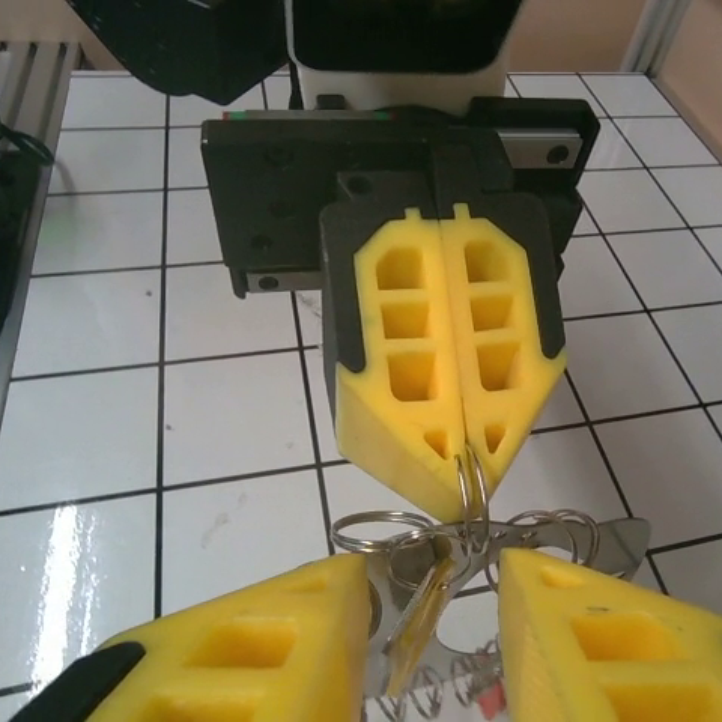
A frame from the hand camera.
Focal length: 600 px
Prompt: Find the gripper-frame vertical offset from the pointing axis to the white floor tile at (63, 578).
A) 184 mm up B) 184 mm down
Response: B

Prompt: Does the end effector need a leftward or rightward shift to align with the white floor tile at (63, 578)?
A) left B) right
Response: A

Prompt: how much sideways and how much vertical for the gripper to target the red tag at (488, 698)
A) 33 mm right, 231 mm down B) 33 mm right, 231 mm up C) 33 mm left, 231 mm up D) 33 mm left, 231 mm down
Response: A

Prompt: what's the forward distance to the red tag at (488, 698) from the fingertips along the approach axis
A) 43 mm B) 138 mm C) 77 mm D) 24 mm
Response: B

